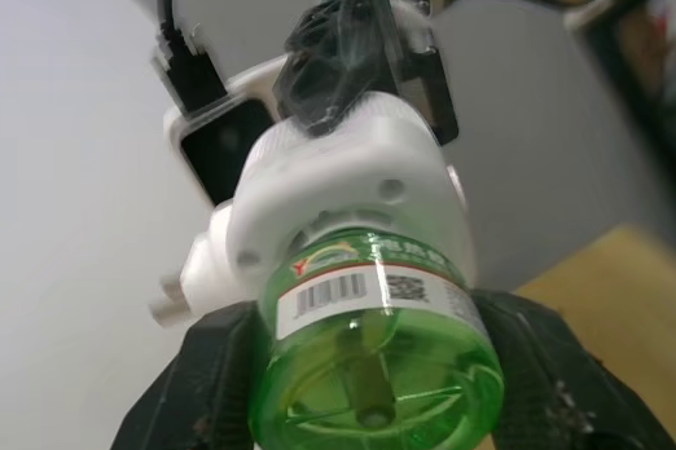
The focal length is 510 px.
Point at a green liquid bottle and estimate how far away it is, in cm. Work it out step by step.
Position in the image: (378, 389)
Endpoints: (264, 349), (500, 370)
Size in pixels = √((500 − 264)² + (370 − 349)²) = 237 px
True size ≈ 3.6 cm
Distance = focal length × true size ÷ size in pixels = 510 × 3.6 ÷ 237 = 7.7 cm
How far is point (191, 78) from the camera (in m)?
0.190
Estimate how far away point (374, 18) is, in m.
0.142
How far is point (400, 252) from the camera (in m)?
0.087
